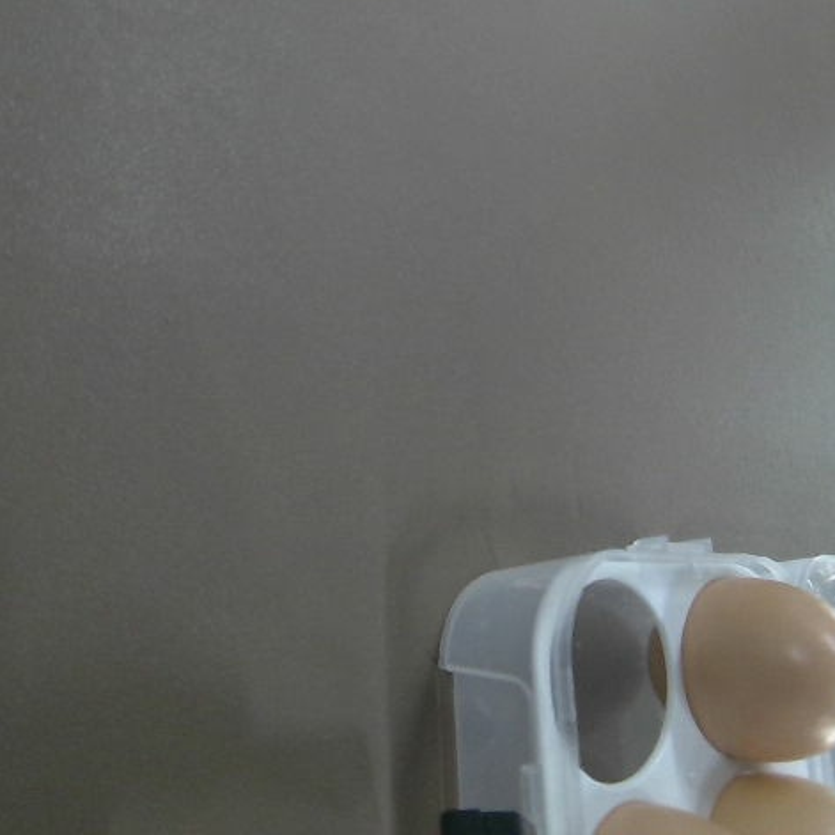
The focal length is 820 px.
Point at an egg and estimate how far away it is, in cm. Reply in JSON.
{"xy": [775, 667], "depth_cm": 17.9}
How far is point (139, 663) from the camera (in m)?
0.144
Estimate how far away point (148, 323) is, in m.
0.159
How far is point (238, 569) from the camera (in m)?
0.160
